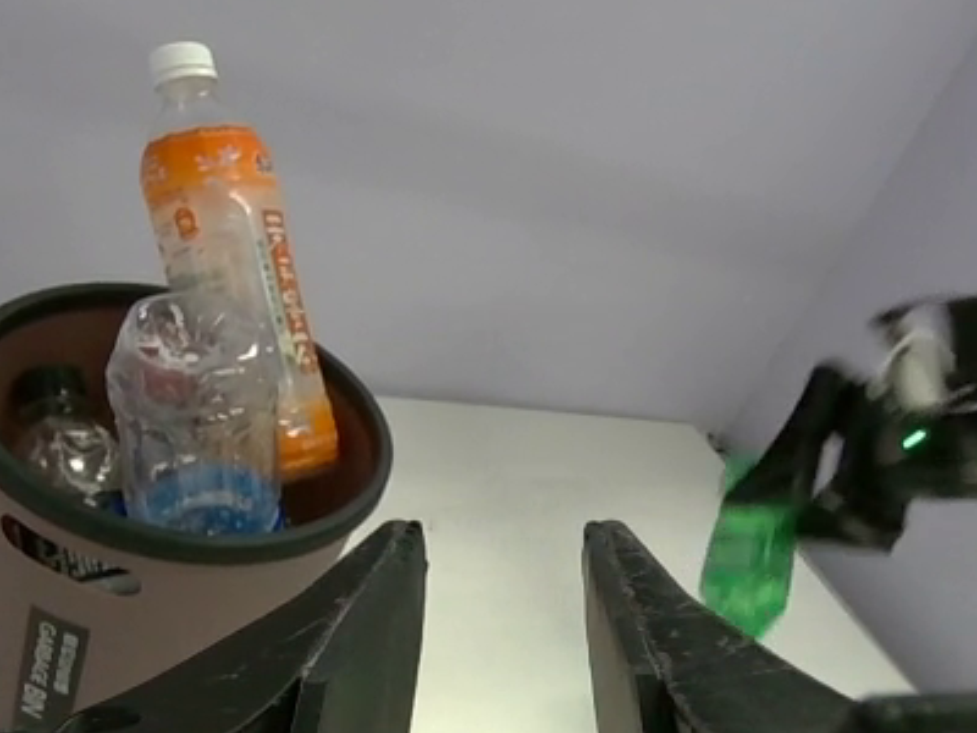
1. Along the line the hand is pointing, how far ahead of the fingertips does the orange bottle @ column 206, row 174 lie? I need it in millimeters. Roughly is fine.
~295 mm
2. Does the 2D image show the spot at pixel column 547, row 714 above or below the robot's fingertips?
below
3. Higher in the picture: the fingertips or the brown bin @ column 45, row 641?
the fingertips
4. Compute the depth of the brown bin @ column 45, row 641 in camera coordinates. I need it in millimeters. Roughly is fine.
~400 mm
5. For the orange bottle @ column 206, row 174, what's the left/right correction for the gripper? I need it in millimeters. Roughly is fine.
left 148 mm
